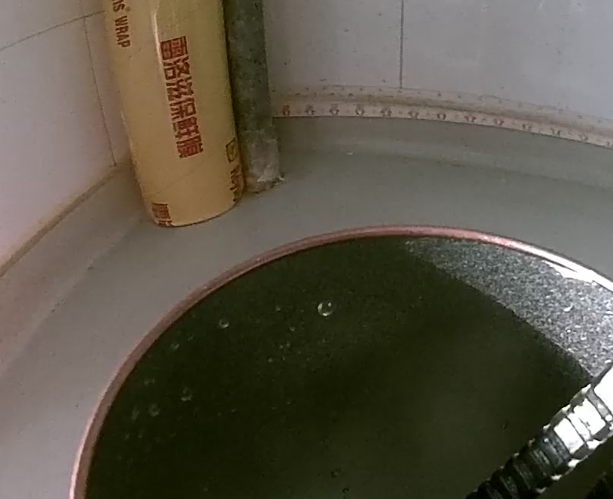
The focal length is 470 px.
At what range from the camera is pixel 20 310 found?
0.306m

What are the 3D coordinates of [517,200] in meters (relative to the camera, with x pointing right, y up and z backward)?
(0.183, 0.049, -0.385)

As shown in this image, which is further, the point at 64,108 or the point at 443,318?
the point at 64,108

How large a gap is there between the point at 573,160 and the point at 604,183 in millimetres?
41

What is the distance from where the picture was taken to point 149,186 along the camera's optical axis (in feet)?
1.363

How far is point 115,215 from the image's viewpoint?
1.319ft

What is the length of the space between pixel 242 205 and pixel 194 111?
99mm

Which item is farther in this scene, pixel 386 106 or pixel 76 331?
pixel 386 106

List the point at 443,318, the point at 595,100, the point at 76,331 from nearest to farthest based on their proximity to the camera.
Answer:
1. the point at 443,318
2. the point at 76,331
3. the point at 595,100

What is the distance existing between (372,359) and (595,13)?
1.375 feet

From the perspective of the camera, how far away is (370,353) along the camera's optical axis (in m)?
0.113

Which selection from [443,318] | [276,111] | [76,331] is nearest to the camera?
[443,318]

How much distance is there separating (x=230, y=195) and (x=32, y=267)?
18.6 centimetres

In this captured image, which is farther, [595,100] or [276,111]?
[276,111]

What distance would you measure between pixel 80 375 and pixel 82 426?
0.043m

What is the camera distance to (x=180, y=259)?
361mm

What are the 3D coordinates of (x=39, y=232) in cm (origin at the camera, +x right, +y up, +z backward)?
(-21.3, 2.4, -32.8)

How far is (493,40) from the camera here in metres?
0.398

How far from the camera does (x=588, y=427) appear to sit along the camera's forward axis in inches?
2.25

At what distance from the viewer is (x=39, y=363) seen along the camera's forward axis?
286 millimetres

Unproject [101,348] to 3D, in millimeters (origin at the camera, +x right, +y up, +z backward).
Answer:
(-140, -58, -289)

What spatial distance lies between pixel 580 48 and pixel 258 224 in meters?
0.339

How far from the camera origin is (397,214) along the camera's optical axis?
379mm
